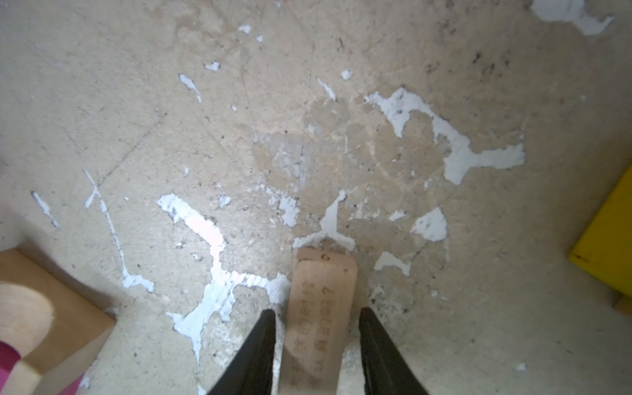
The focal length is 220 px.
Is point 417,337 less than 23 centimeters from the camera?
Yes.
Is point 108,375 less than 7.6 centimeters from the camera?
No.
Is point 400,348 less than 19 centimeters from the camera?
Yes.
Is point 398,142 less than 20 centimeters from the camera?
Yes.
Is point 420,100 less than 6 centimeters from the camera?
No.
Is point 170,253 less than 7.5 centimeters from the camera?
No.
How distant is point 400,348 from point 398,142 (cm)? A rough figure will do. Digits only.
9
